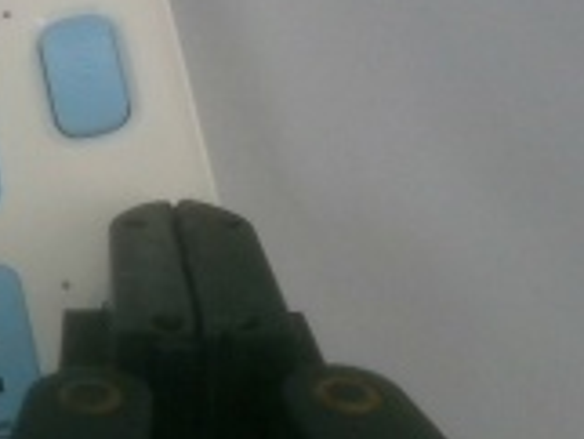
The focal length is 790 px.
[INFO] the surface at (223, 179)/the surface at (259, 390) farther from lens: the surface at (223, 179)
[INFO] the surface at (564, 27) camera distance: 0.166m
[INFO] estimated depth of the surface at (328, 128): 0.153m
[INFO] spatial distance the surface at (328, 128) to the surface at (259, 390): 0.083m
